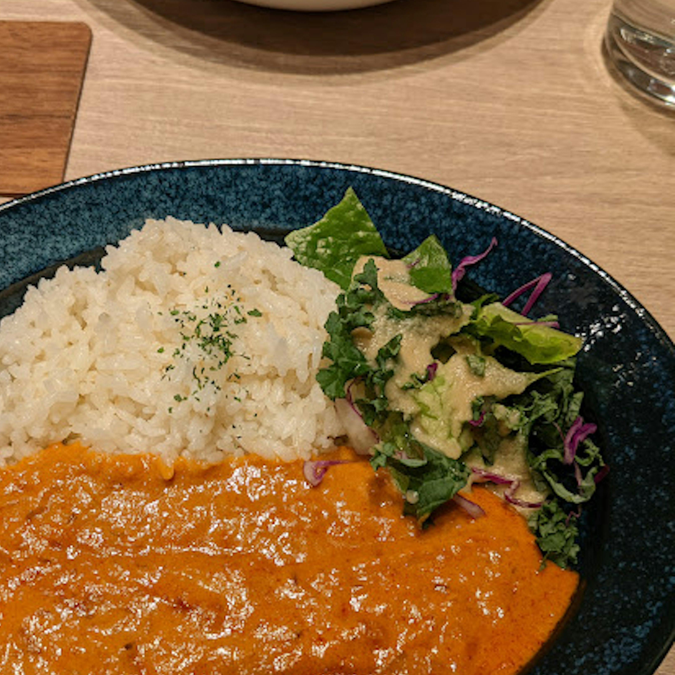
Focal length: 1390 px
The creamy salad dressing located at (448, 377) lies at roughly forty-four centimetres from the camera.
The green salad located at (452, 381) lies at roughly forty-four centimetres from the camera.
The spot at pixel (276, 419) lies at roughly forty-six centimetres from the camera.
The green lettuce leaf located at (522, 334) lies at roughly forty-four centimetres from the camera.
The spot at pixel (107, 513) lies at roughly forty-four centimetres from the camera.
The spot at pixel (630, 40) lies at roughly fifty-seven centimetres from the camera.
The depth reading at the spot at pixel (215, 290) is forty-seven centimetres.
